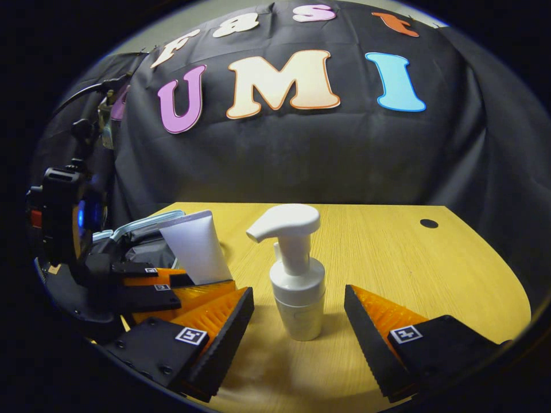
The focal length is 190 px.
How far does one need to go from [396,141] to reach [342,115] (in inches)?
7.20

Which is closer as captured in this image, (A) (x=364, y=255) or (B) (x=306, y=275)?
(B) (x=306, y=275)

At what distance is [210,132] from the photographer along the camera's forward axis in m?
0.59

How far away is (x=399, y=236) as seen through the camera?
33.5cm

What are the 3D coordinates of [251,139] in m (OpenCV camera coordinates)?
(-0.083, -0.247, 0.560)

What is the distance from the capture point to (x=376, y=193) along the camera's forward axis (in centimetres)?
51.0

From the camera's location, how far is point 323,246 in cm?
35.4

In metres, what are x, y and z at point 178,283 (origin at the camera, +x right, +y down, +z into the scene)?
(-0.115, 0.097, 0.174)

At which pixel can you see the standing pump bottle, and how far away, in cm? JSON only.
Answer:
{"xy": [296, 275], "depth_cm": 12.4}

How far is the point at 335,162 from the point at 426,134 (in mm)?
316

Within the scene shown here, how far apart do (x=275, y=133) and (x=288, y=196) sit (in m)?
0.23

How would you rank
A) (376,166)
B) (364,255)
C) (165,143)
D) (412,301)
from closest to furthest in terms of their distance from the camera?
(412,301), (364,255), (376,166), (165,143)

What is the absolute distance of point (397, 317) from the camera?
74mm

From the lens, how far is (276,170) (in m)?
0.58

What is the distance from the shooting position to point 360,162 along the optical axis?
485 mm

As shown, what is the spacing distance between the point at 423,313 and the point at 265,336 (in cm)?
21.6

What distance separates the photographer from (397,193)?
0.49 meters

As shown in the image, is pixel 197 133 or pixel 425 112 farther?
pixel 197 133
